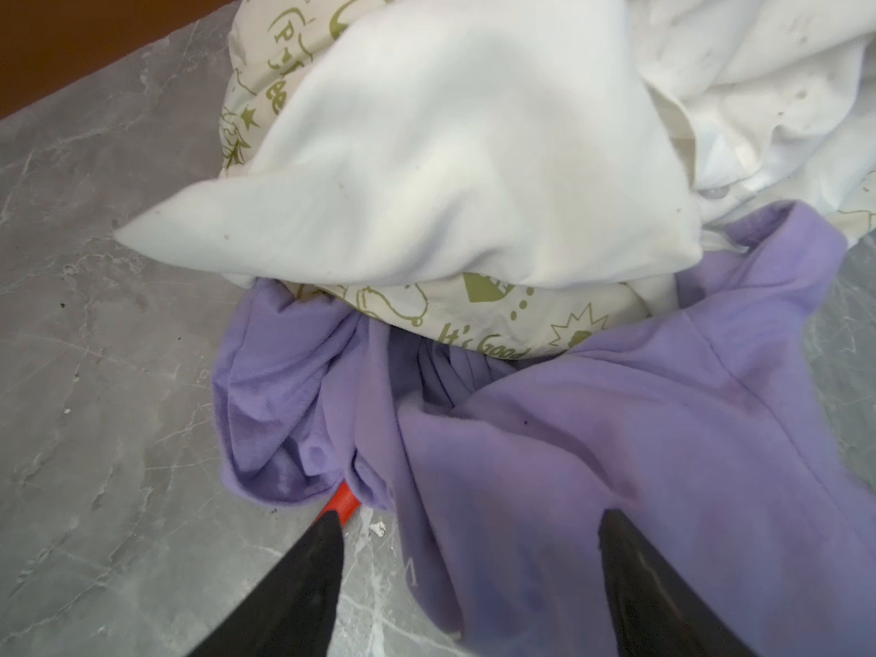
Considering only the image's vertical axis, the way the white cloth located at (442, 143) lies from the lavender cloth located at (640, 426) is up.
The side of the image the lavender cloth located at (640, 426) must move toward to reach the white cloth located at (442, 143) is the left.
